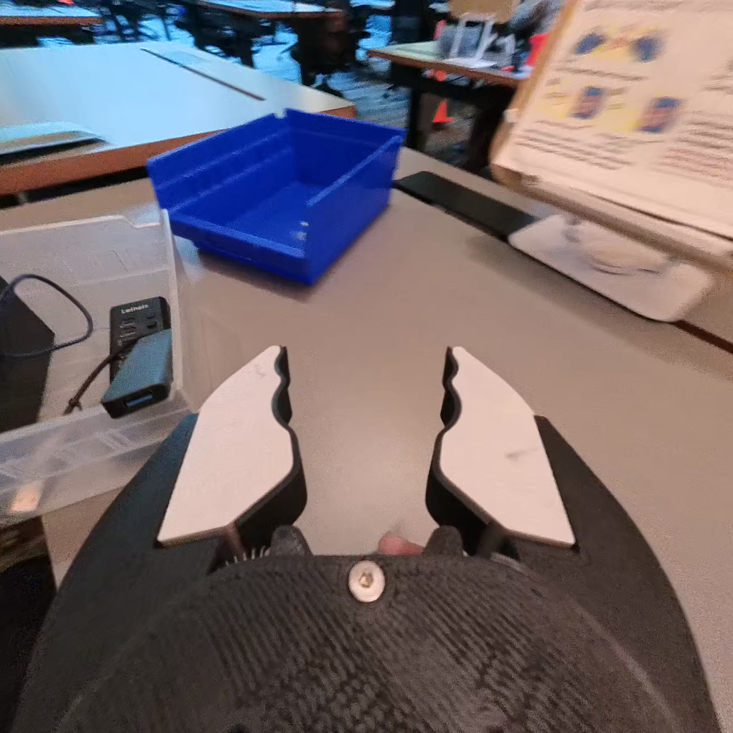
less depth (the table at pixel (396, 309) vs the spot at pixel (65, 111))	The table at pixel (396, 309)
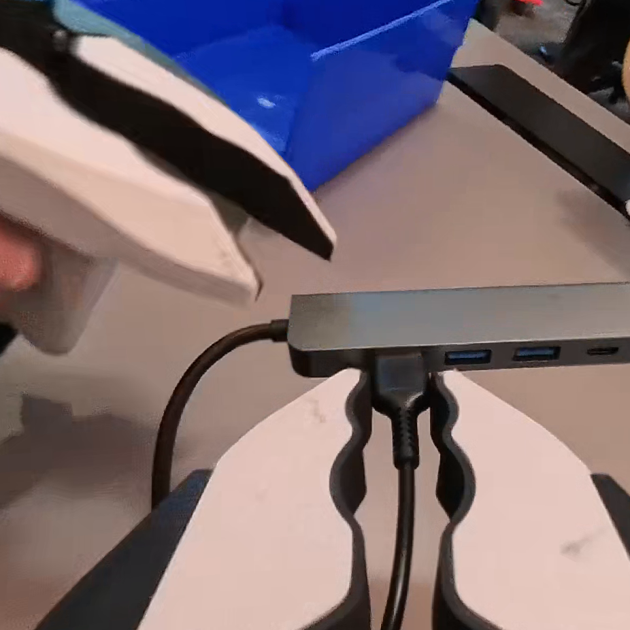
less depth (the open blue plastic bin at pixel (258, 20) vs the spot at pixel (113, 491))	The spot at pixel (113, 491)
